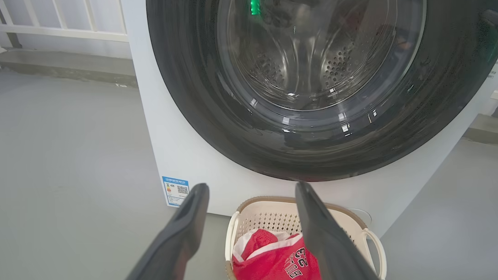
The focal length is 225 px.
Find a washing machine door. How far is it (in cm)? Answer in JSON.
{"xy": [187, 84], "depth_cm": 37.5}
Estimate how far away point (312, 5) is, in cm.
34.5
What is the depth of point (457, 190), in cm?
83.0
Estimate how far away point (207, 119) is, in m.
0.40
